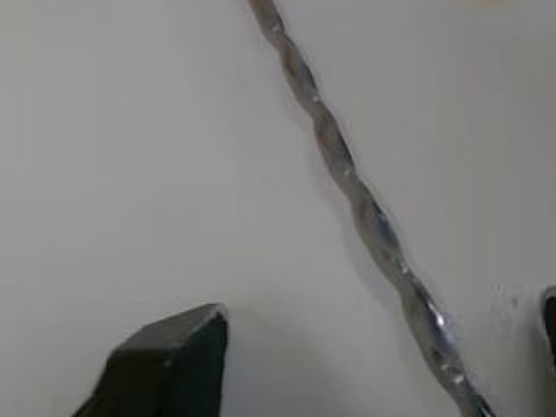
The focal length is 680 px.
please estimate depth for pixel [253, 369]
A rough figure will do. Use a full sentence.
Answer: As far as I can tell, pixel [253, 369] is 105 mm from the camera.
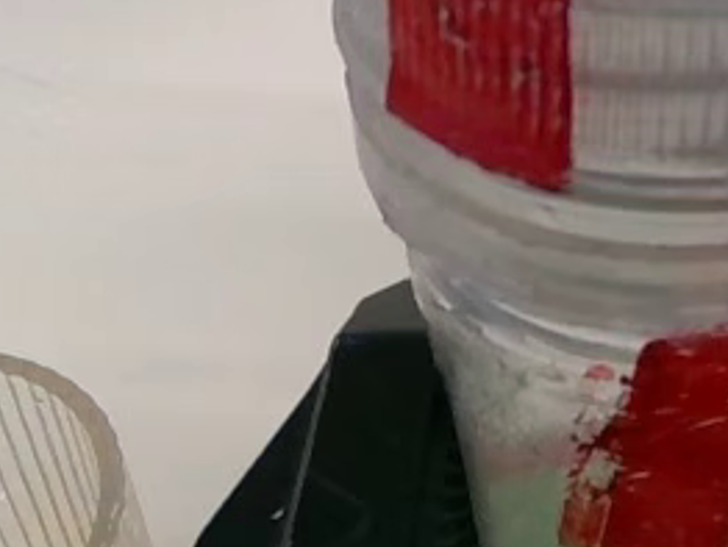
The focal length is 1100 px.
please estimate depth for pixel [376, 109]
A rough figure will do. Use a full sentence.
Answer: As far as I can tell, pixel [376, 109] is 60 mm from the camera.
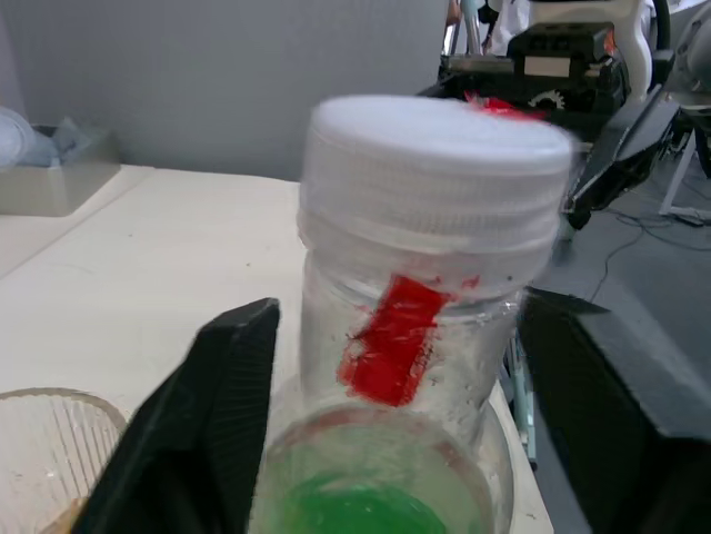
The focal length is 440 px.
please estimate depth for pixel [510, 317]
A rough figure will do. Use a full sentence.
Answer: As far as I can tell, pixel [510, 317] is 80 mm from the camera.
